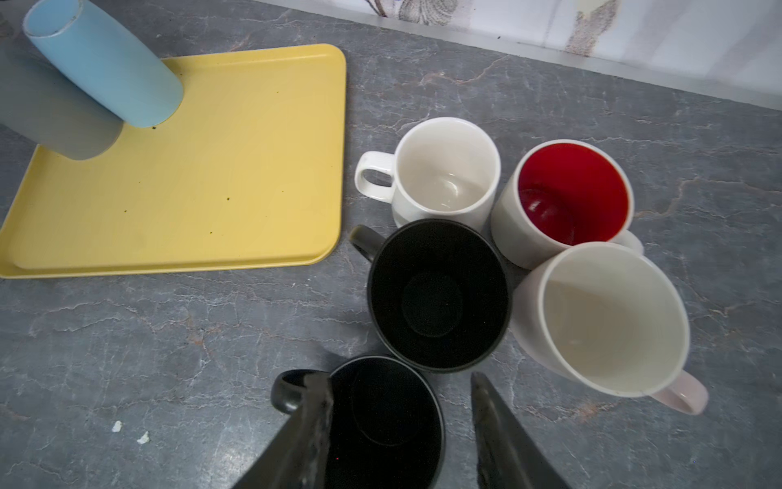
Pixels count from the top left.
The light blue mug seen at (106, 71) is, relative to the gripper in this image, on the left.
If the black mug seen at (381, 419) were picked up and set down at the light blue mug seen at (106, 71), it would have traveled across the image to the left.
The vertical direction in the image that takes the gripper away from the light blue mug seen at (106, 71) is down.
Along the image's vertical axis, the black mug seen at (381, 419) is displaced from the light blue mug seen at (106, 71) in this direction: down.
